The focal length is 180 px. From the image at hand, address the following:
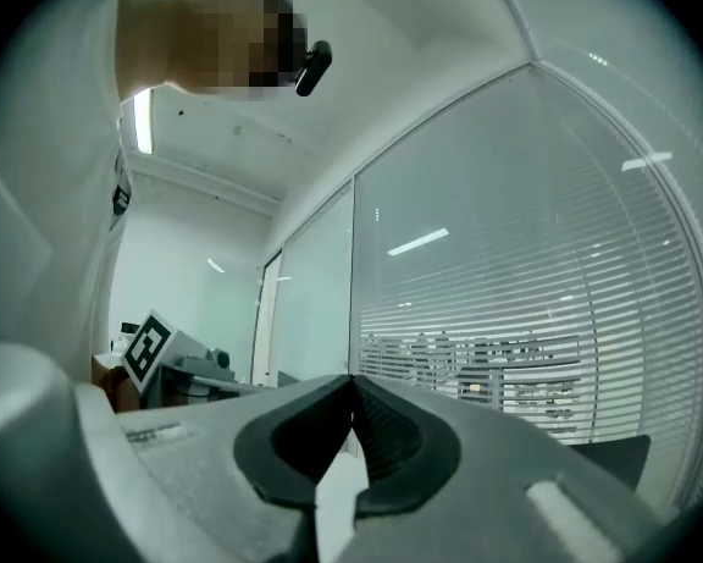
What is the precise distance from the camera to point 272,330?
1778 millimetres

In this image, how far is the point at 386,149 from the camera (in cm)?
97.7

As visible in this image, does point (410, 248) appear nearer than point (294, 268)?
Yes

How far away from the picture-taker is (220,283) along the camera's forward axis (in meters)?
2.435

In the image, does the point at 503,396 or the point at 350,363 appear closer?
the point at 503,396

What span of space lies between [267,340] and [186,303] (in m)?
1.492

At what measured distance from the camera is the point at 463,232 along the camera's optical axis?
55.8 cm

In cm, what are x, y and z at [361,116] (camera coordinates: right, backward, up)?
(9.2, -138.2, 154.3)

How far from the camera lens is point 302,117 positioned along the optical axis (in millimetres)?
1731

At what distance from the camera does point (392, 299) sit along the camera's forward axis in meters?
0.738

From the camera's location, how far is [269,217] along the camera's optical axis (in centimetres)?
307.2

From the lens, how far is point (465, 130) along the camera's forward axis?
593 millimetres

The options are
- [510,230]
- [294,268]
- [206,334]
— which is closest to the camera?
[510,230]

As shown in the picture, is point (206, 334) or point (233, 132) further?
point (206, 334)

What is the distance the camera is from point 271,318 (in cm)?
187.6

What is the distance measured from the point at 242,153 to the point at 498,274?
10.173 feet

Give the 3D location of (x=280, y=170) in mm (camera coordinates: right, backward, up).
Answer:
(-1062, -2398, 1650)

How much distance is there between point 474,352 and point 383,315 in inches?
14.81

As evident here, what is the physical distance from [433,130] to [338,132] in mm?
1416

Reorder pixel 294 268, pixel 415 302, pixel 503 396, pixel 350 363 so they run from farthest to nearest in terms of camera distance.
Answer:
pixel 294 268 > pixel 350 363 > pixel 415 302 > pixel 503 396

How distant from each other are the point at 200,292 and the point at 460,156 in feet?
10.408

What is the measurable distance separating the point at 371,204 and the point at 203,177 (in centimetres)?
300.4

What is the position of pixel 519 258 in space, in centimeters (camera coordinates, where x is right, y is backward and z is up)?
(46.9, -40.6, 6.5)
